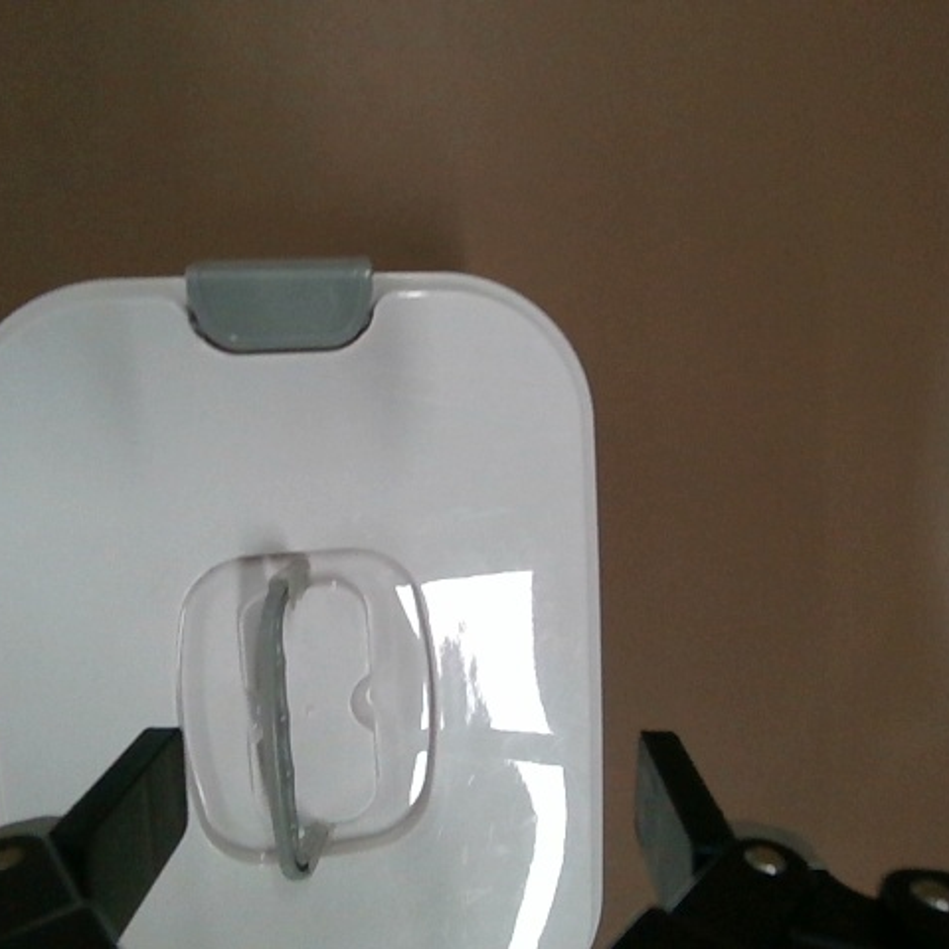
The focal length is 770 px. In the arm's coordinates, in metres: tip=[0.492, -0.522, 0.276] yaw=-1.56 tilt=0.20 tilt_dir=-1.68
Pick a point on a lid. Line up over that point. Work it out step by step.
Lid: at (319, 558)
Where the gripper would land: (365, 606)
Offset right in the image ≈ -0.017 m
Offset up in the image ≈ 0.020 m
Image right, in the arm's axes = (cos(yaw), sin(yaw)) = (cos(-1.56), sin(-1.56)) = (0.011, -1.000)
Image up, in the arm's axes = (-sin(yaw), cos(yaw)) = (1.000, 0.011)
Move = offset right × image right + offset up × image up = -0.017 × (0.011, -1.000) + 0.020 × (1.000, 0.011) = (0.020, 0.017) m
Goal = tip + move = (0.492, -0.522) + (0.020, 0.017) = (0.512, -0.505) m
Length of the move = √(0.020² + 0.017²) = 0.026 m
Lined up to begin with (within 0.02 m)? 0.026 ≥ 0.02, so no
